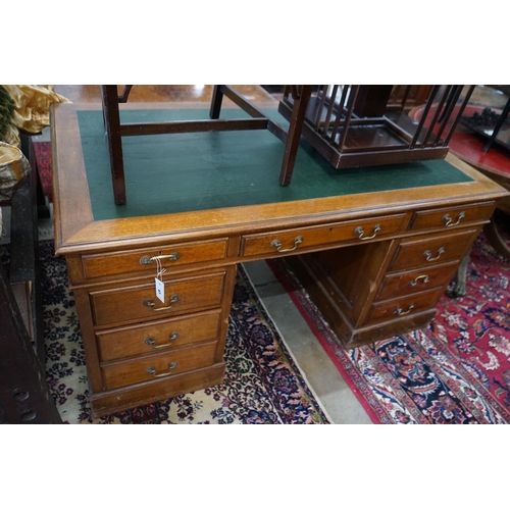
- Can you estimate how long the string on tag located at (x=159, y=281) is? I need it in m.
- 0.12 m.
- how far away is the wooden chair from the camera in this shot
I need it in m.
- 1.70 m.
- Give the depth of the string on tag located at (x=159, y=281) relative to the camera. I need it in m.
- 1.63 m.
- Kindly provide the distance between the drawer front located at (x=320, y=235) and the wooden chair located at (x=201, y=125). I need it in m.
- 0.46 m.
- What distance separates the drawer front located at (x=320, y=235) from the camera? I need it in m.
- 1.75 m.
